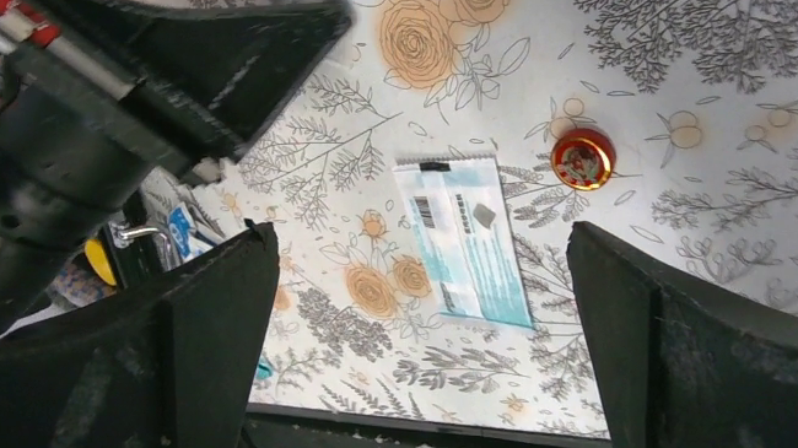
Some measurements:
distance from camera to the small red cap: 216 millimeters
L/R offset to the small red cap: 64 millimeters right
